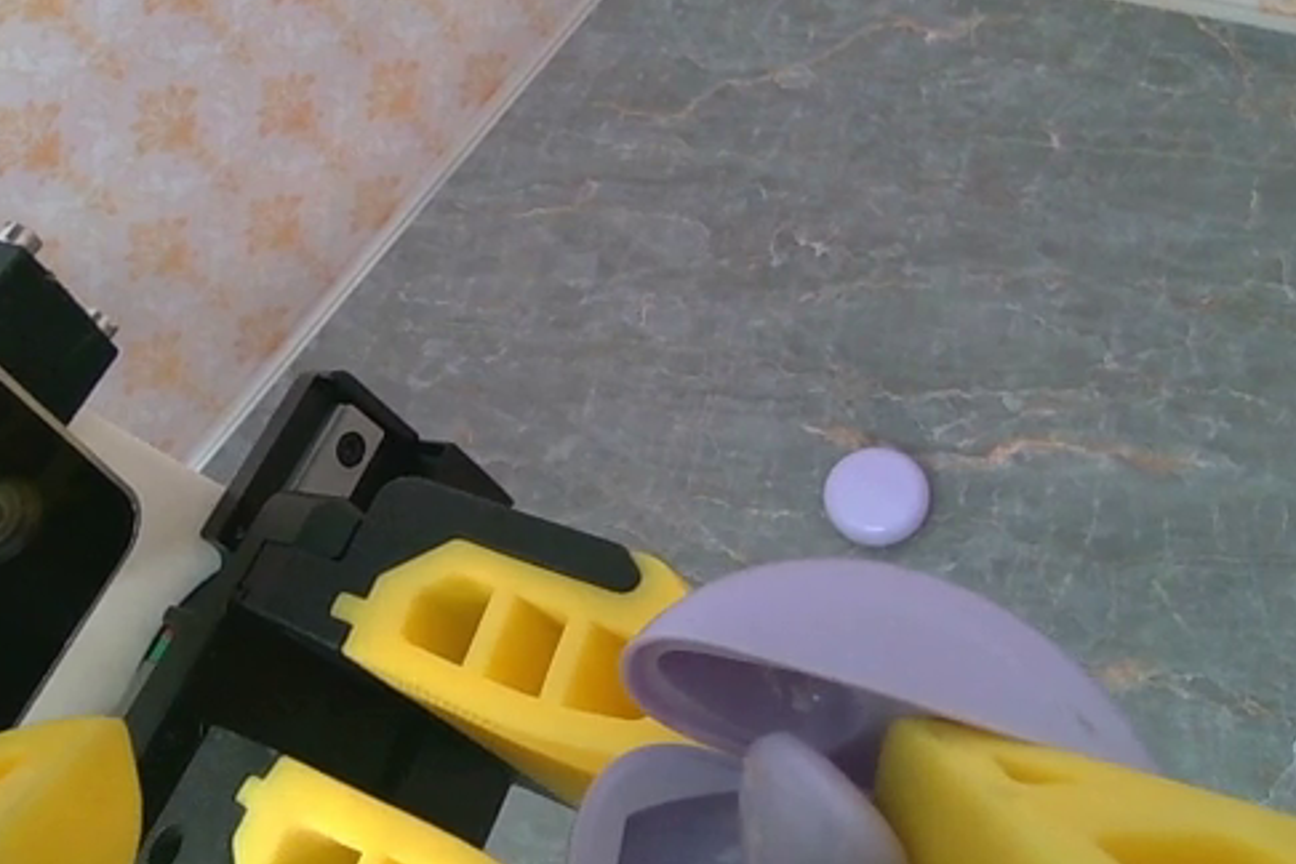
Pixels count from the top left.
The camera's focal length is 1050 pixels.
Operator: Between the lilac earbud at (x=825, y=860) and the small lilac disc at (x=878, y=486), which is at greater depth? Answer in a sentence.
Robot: As for the lilac earbud at (x=825, y=860) and the small lilac disc at (x=878, y=486), the farther away is the small lilac disc.
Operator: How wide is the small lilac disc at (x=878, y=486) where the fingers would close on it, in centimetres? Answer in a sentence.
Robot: To fit around the small lilac disc at (x=878, y=486), the fingers should spread 5 cm.
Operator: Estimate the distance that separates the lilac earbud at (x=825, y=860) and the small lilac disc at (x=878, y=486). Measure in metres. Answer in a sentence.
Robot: The distance of the lilac earbud at (x=825, y=860) from the small lilac disc at (x=878, y=486) is about 0.44 m.
